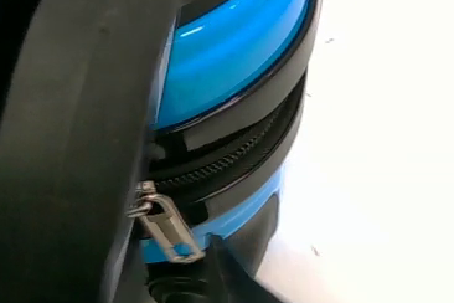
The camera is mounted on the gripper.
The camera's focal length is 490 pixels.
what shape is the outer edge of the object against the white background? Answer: curved, rounded
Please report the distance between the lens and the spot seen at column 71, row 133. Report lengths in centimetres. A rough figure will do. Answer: 6
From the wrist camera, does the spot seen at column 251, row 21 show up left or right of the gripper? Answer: right
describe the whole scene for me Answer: Close-up of a rounded blue and black item with a zipper running along its side and a metal pull hanging from it. A dark, smooth part fills much of the left side. The right side is a bright, mostly bare white surface with a few small specks.
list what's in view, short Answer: zippered item, metal zipper pull, dark bar-like part, white surface
